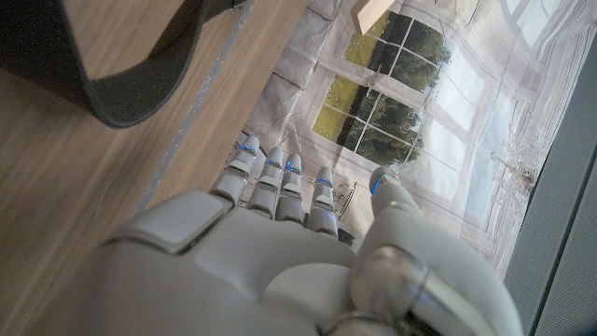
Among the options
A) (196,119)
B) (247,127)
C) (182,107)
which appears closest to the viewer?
(182,107)

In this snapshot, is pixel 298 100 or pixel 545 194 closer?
pixel 298 100

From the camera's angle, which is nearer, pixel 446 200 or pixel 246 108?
pixel 246 108

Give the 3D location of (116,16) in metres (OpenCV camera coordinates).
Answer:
(-0.107, -0.085, 0.120)

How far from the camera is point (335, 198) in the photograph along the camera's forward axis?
21.91 inches

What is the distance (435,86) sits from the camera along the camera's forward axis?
20.84 inches

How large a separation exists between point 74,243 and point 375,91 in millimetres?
576

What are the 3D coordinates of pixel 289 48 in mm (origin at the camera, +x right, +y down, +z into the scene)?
(-33, -306, 540)

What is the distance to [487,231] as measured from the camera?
1.908 feet

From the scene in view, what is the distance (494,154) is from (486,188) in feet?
0.315

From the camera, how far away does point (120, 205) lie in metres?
0.204

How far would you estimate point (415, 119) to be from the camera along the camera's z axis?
20.83 inches

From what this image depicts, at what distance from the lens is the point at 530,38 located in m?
0.641

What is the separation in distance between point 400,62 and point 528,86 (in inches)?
18.51

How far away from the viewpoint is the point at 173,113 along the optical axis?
8.41 inches

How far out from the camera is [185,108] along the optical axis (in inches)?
9.10

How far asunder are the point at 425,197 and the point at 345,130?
0.265 meters

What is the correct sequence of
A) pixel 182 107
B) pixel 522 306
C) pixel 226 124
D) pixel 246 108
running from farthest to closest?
pixel 522 306 > pixel 246 108 > pixel 226 124 > pixel 182 107

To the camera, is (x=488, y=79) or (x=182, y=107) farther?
(x=488, y=79)

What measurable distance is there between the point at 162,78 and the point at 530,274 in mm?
1703

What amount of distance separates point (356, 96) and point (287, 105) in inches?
7.09

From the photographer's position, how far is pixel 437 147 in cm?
54.0

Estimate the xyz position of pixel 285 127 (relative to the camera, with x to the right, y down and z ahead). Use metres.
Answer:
(-0.042, -0.116, 0.541)
